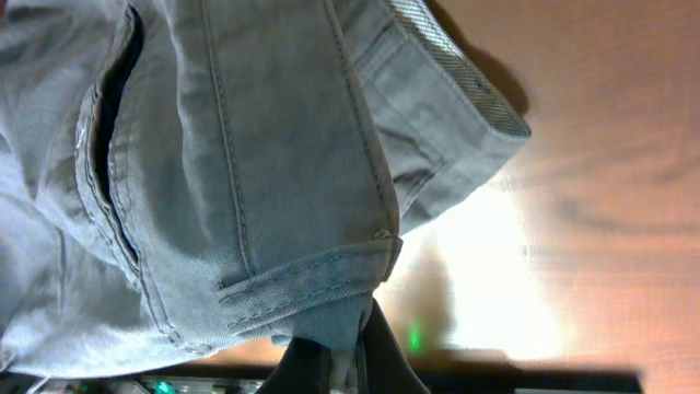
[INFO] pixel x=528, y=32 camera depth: 18 centimetres
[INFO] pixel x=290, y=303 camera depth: 9 centimetres
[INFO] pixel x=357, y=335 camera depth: 8 centimetres
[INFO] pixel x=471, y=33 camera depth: 19 centimetres
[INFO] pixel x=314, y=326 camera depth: 8 centimetres
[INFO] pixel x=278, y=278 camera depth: 9 centimetres
